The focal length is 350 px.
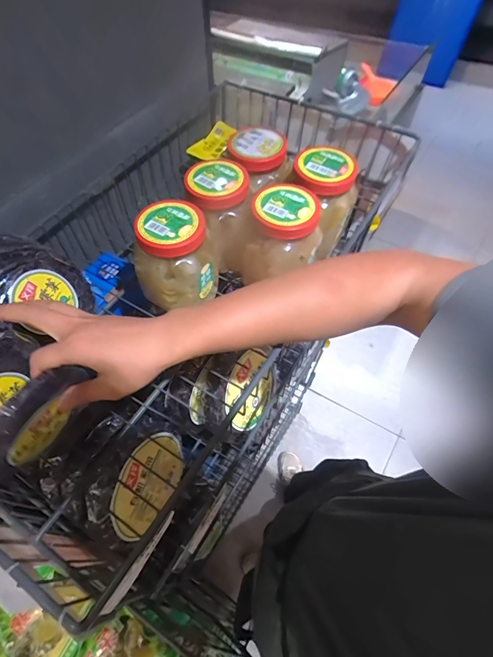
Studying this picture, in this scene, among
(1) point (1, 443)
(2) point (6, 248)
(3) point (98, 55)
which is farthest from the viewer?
(3) point (98, 55)

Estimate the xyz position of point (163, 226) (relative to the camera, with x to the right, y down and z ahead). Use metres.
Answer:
(-0.104, -0.123, 0.434)

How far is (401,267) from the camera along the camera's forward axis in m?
0.347

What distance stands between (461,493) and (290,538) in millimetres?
234

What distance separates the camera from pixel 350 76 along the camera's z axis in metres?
1.340

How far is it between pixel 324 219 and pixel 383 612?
1.527 feet

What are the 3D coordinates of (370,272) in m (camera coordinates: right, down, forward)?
(0.117, -0.052, 0.347)

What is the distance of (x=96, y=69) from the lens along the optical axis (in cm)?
51.1

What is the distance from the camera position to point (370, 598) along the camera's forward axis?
0.935 feet

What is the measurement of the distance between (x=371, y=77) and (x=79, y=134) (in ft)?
7.390

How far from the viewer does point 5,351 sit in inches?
13.92

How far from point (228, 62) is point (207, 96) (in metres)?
0.835

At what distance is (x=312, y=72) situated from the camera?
1.376 metres

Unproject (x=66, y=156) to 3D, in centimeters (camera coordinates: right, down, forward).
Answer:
(-27.1, -25.5, 52.5)

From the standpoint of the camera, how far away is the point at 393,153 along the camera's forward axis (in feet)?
2.247

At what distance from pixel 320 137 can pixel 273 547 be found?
0.749 m

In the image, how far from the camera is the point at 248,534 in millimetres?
1352

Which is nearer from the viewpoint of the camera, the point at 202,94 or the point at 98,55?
the point at 98,55

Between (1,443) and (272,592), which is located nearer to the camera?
(1,443)

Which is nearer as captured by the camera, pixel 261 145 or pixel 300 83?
pixel 261 145

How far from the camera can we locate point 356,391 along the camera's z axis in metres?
1.777

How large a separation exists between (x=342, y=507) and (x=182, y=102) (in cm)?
73.2

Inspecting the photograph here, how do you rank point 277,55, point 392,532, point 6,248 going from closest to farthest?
point 392,532 < point 6,248 < point 277,55
